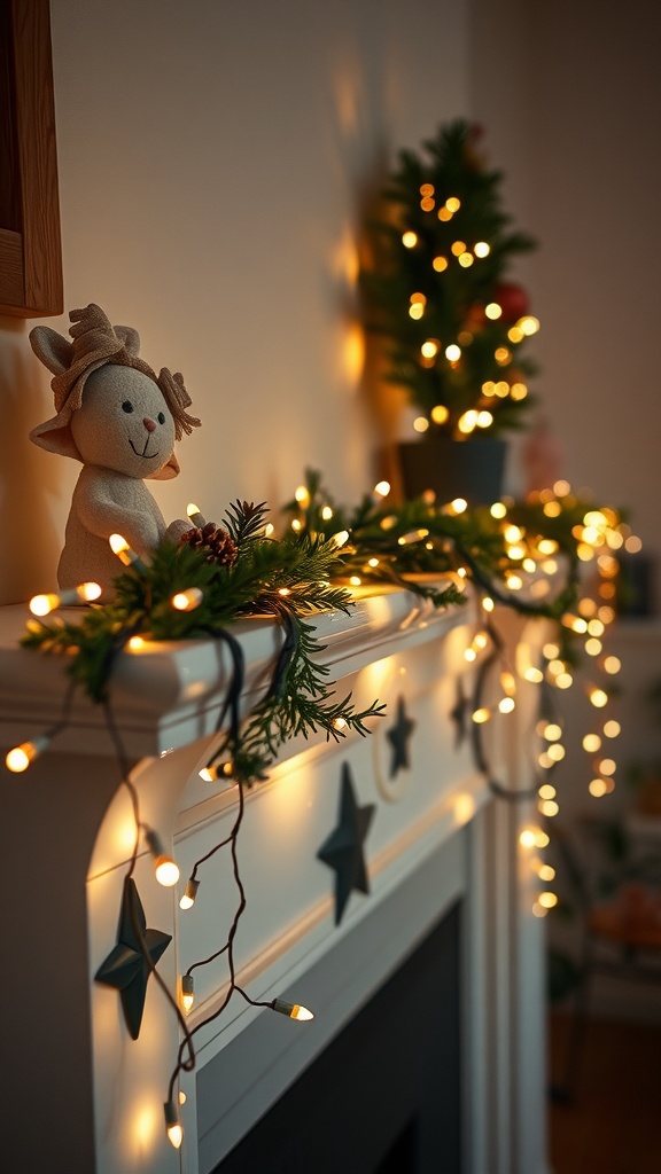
Input: Could you check which is nearer to the camera, the wooden star cutout at 132,959 or the tree planter pot? Return JSON.
Output: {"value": "wooden star cutout"}
Input: Find the depth of the potted christmas tree at 450,313. I need it in metres. Roughly is fine. Return JSON.
Output: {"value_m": 2.1}
Input: How far off is the plush reindeer toy from whoever took this picture? I need it in metres. Roughly is fine. Return JSON.
Output: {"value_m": 1.3}
